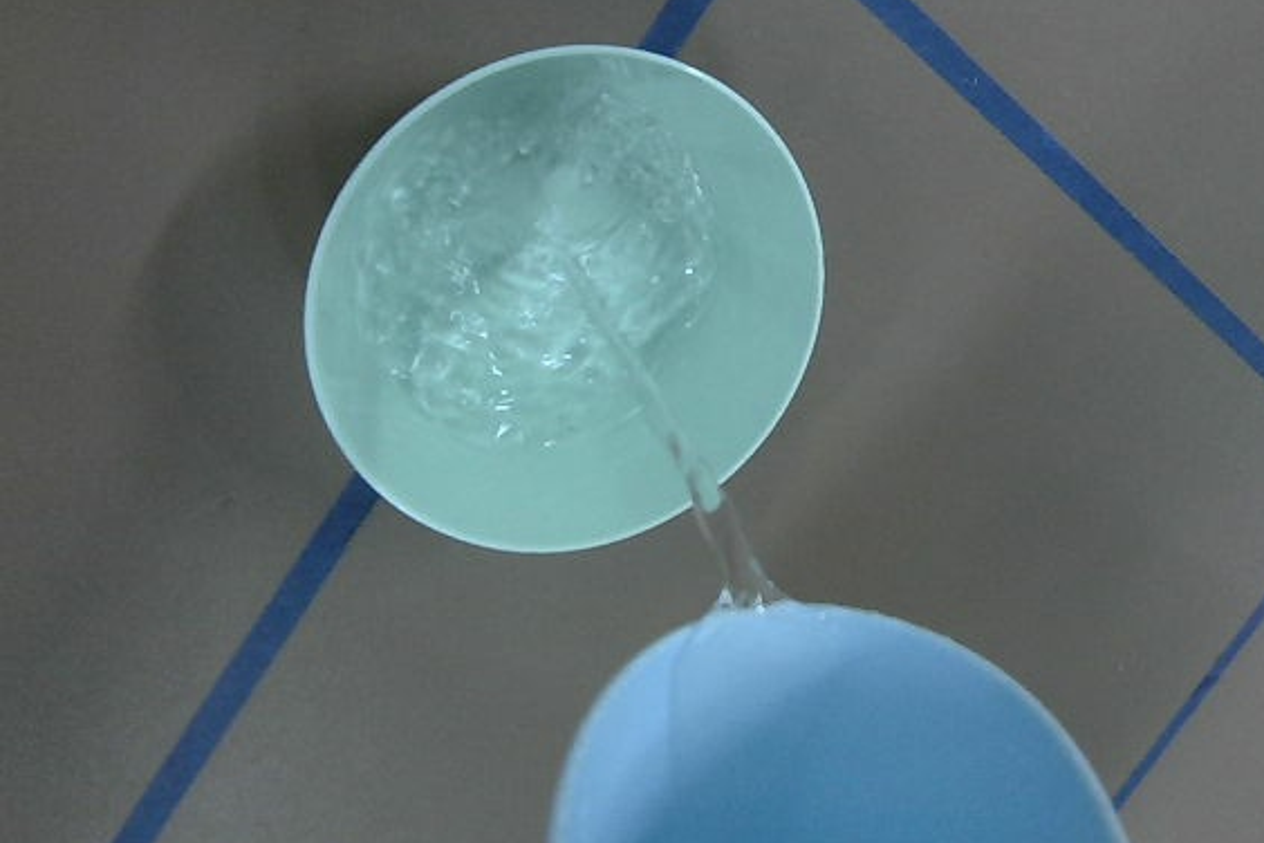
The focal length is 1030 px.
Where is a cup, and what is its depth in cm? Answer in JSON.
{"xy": [606, 167], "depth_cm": 26.3}
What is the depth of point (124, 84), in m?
0.219
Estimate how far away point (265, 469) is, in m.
0.261
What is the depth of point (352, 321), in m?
0.242
